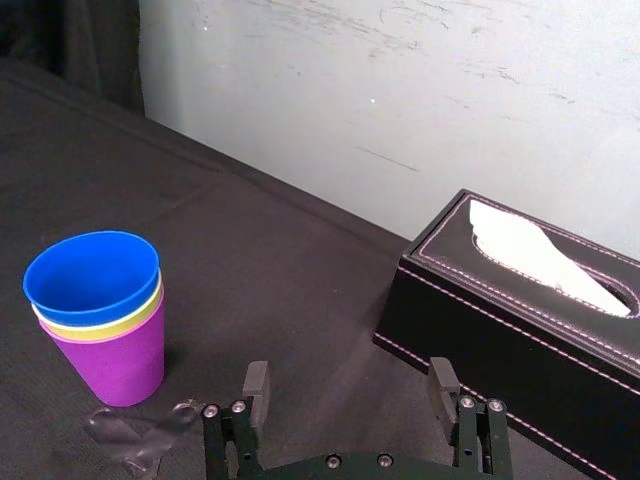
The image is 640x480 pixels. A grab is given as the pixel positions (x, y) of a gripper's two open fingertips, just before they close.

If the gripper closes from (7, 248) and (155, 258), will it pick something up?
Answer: No

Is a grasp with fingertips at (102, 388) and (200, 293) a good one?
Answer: No

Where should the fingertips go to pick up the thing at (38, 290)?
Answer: [[17, 332], [180, 281]]

